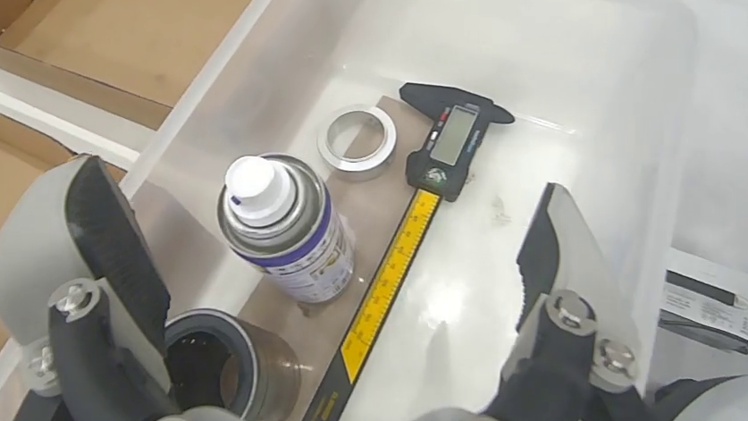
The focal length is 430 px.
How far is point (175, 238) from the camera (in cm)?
21.0
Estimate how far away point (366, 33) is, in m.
0.28
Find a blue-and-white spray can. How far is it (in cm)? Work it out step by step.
Location: (289, 231)
Endpoints: (255, 267), (324, 183)
Size in pixels = √((324 - 255)² + (267 - 183)²) = 109 px
Actual size ≈ 4.1 cm
Depth = focal length × actual size / size in pixels = 430 × 4.1 / 109 = 16.2 cm
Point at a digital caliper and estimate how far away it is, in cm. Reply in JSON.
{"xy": [417, 227], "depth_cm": 23.7}
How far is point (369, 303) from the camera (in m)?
0.22
